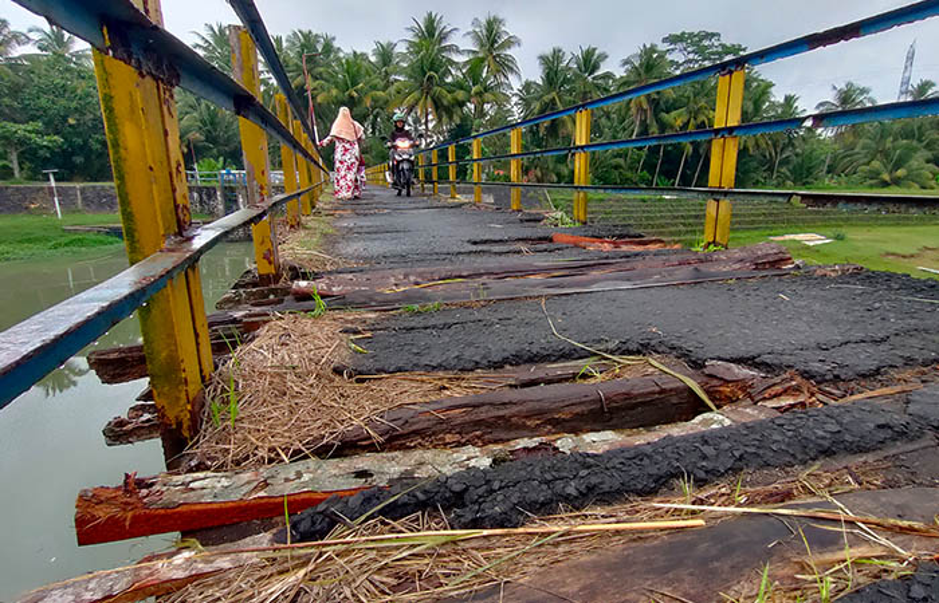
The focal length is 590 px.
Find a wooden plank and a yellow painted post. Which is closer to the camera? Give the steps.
Wooden plank: at (322, 480), depth ≈ 132.5 cm
Yellow painted post: at (255, 157), depth ≈ 258.5 cm
Comparison: 132.5 < 258.5
Closer: wooden plank
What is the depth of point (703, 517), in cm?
118.8
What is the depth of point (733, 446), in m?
1.355
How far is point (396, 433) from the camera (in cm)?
146.0
